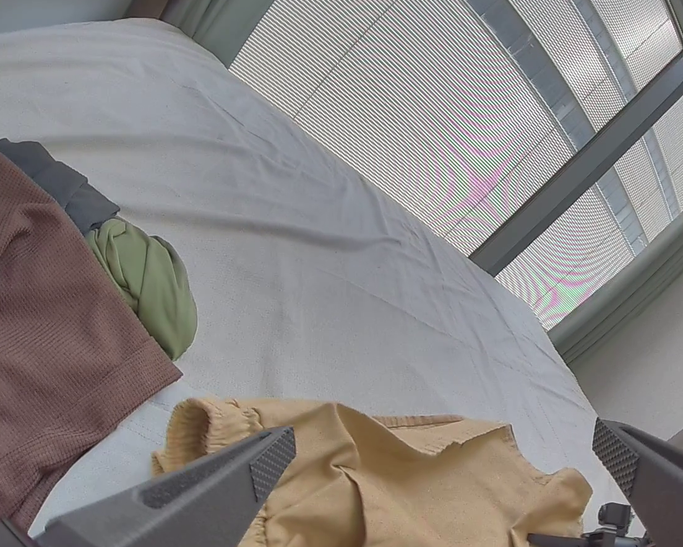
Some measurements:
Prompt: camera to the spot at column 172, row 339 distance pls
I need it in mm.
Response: 253 millimeters

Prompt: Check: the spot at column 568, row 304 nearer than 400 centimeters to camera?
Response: Yes

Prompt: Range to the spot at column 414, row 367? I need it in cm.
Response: 47.1 centimeters

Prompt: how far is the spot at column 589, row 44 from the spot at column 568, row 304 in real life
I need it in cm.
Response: 139.5 centimeters

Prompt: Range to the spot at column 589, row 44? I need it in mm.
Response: 877 millimeters

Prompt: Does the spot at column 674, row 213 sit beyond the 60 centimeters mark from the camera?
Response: Yes

